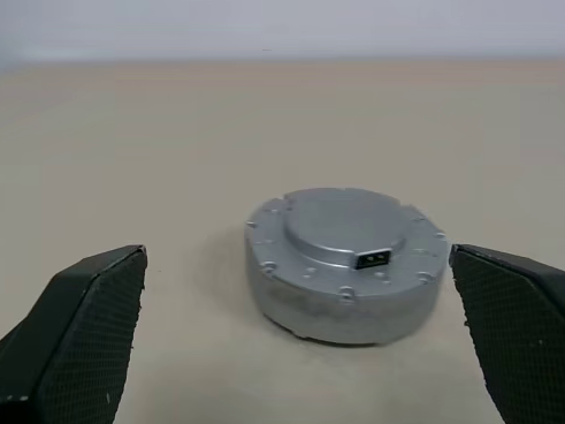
Which one is deeper in the image, pixel (474,260) or pixel (289,273)?
A: pixel (474,260) B: pixel (289,273)
B
Can you tell how far the lid at pixel (342,224) is from the camera?
A: 400 millimetres B: 98 millimetres C: 198 millimetres D: 48 millimetres
C
I'm checking: pixel (394,240) further than 300 millimetres from the camera?
A: No B: Yes
A
Of pixel (383,301) and pixel (239,290), is the latter farther from the camera?
A: No B: Yes
B
Less than 28 millimetres from the camera: is that where pixel (65,370) is?
A: No B: Yes
A
